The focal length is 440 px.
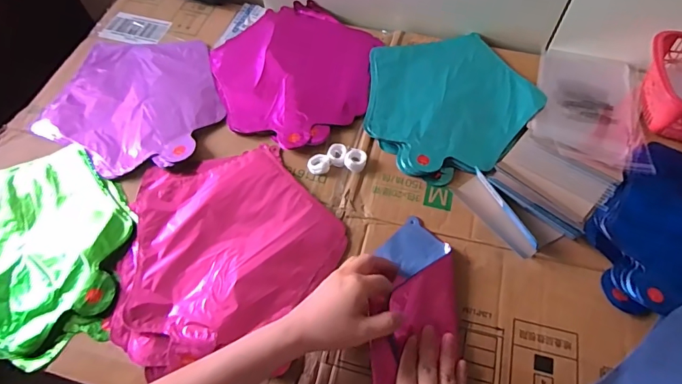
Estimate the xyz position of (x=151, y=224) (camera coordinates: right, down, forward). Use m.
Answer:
(-0.223, 0.038, 0.525)

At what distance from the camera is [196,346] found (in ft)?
1.482

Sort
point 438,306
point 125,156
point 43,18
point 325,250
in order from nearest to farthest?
point 438,306, point 325,250, point 125,156, point 43,18

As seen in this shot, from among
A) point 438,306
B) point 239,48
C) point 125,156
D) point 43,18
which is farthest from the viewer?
point 43,18

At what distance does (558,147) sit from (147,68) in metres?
0.592

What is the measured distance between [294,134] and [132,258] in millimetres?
241

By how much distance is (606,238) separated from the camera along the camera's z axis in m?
0.503

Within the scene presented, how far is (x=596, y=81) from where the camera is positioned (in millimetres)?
628

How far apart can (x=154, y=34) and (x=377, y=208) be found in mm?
481

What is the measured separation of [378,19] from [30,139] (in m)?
0.536

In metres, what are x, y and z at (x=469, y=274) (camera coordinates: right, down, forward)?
(0.144, 0.092, 0.492)

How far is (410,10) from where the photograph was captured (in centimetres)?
67.4

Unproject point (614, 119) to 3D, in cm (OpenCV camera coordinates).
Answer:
(37.4, -10.0, 58.6)

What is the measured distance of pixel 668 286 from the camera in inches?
19.32

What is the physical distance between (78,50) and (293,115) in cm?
38.3

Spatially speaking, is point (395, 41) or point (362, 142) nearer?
point (362, 142)

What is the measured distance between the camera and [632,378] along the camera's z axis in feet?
1.433

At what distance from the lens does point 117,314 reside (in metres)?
0.480

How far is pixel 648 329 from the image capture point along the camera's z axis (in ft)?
1.478

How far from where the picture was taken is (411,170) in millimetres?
546

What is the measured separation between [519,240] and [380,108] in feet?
0.816

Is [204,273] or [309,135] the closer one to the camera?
[204,273]
